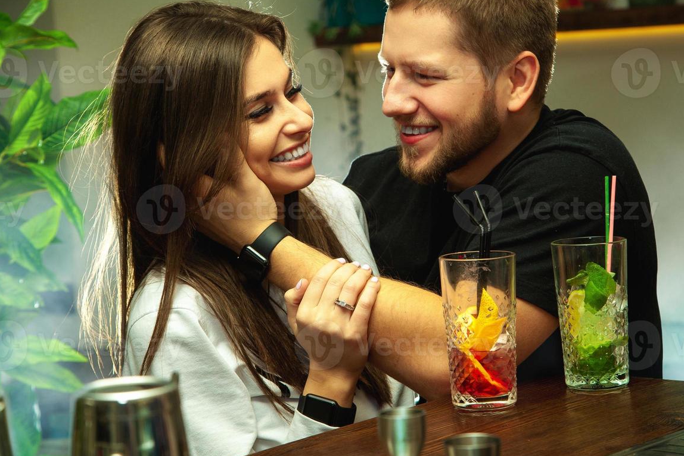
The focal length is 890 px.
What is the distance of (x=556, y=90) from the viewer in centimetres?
368

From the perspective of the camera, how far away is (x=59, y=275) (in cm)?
301

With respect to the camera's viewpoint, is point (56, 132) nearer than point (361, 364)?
No

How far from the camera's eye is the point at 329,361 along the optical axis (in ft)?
4.32

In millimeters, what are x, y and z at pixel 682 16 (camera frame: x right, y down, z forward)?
(1254, -780, 3242)

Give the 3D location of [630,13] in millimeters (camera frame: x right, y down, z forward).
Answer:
(1094, -814, 3343)

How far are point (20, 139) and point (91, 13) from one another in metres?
0.90

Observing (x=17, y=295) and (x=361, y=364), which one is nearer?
(x=361, y=364)

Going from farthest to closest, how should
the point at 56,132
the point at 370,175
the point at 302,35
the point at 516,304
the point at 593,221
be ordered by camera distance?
the point at 302,35 > the point at 56,132 > the point at 370,175 > the point at 593,221 > the point at 516,304

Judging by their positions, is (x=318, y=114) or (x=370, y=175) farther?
(x=318, y=114)

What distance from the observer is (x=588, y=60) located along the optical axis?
3614 millimetres

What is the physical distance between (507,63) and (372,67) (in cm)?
241

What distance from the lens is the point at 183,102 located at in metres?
1.49

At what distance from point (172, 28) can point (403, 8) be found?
0.45 m

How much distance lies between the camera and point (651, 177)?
3.53 metres

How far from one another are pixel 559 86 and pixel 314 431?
2740 mm

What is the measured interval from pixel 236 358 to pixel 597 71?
8.71 feet

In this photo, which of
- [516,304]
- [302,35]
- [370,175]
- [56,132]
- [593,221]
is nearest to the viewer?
[516,304]

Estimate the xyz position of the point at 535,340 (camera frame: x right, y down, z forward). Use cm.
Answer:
(29, 17, 133)

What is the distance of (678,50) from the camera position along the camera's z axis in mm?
3399

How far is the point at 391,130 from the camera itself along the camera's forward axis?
13.2 ft

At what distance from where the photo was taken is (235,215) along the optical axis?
1500 mm

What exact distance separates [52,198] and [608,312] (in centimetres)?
209
